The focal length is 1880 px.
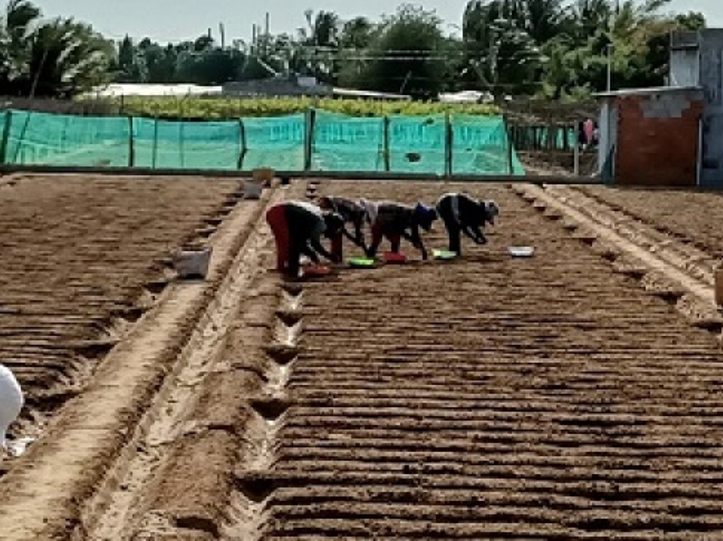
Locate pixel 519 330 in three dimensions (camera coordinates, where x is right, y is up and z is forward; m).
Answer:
(1.23, -0.47, 14.74)

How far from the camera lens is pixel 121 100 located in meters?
49.7

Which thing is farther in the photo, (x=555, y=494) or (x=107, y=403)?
(x=107, y=403)

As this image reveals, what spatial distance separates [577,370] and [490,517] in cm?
440

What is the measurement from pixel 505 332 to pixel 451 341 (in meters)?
0.74

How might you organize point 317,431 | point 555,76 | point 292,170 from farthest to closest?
1. point 555,76
2. point 292,170
3. point 317,431

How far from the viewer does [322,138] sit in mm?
39690

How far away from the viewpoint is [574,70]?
5654 centimetres

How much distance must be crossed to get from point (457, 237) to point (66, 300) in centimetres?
583

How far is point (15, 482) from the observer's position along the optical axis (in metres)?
9.19

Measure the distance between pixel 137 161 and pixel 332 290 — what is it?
22645mm

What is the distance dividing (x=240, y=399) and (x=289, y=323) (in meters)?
3.78

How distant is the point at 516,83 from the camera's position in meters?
63.5

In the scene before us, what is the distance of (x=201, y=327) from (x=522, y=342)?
2657 millimetres

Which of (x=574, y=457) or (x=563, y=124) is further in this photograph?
(x=563, y=124)

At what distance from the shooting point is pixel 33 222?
79.2 feet

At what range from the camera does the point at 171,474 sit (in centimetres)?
936

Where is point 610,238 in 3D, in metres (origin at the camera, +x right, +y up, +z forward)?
(3.13, 0.40, 23.82)

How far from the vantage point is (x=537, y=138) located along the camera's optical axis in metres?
47.7

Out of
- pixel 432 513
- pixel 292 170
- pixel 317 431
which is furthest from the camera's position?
pixel 292 170

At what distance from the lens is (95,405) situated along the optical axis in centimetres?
1134

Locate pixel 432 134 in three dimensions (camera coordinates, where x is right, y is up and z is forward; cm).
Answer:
(149, 287, 3972)
